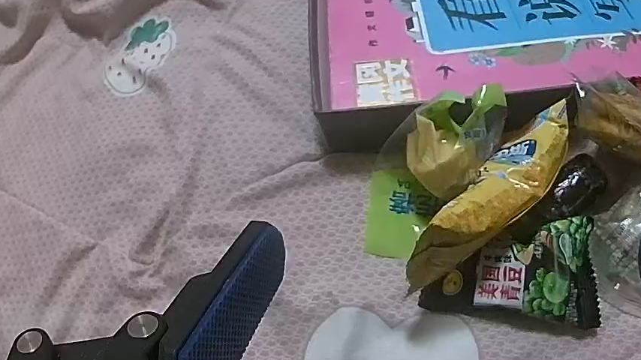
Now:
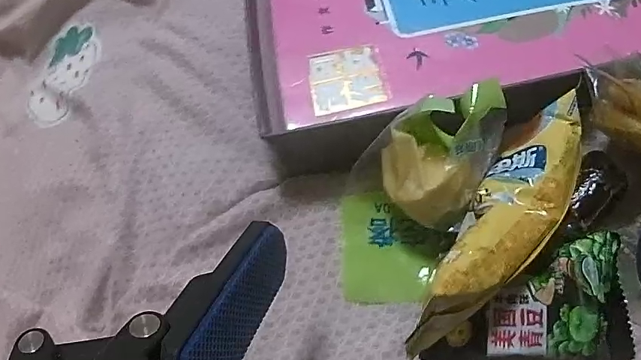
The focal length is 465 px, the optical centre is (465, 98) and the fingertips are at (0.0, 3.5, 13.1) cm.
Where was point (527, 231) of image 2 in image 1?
[512, 198]
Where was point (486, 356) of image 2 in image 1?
[472, 306]
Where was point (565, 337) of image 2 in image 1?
[539, 295]
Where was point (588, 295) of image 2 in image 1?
[562, 264]
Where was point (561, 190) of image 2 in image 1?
[545, 174]
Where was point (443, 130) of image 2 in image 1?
[456, 122]
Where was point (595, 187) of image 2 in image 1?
[577, 180]
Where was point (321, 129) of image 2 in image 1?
[360, 112]
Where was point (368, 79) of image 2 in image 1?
[402, 84]
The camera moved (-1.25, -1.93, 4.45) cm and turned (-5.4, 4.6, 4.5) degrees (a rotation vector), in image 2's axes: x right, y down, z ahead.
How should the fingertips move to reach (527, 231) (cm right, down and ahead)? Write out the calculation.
In image 1: (512, 198)
Lens distortion: small
Without the rotation = (512, 198) rotated by (5.4, -4.6, -4.5) degrees = (480, 150)
Parallax in y = 150 - 231 = -81 px
Pixels from centre = 150 - 98 = 52 px
Depth = (focal length * move down - pixels from centre * move ahead) / parallax = (465 * (-1.93) - 52 * 4.45) / (-81) = (-897.45 - 231.4) / (-81) = -1128.85 / (-81) = 13.9 cm
Right of the camera ~ 1.9 cm
Down from the camera ~ 4.2 cm
From the fingertips = (right, down, depth) - fingertips = (1.9, 4.2, 13.9) - (0.0, 3.5, 13.1) = (1.9, 0.7, 0.8) cm
Would closing now pinch that exact spot? maybe
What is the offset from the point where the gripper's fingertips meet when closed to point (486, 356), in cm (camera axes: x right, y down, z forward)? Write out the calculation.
In image 1: (472, 306)
Lens distortion: too large to triangulate
Estimated depth ~ 14.2 cm
Right of the camera ~ 0.7 cm
Down from the camera ~ 8.9 cm
From the fingertips = (right, down, depth) - fingertips = (0.7, 8.9, 14.2) - (0.0, 3.5, 13.1) = (0.7, 5.4, 1.1) cm
Would closing now pinch that exact spot? no
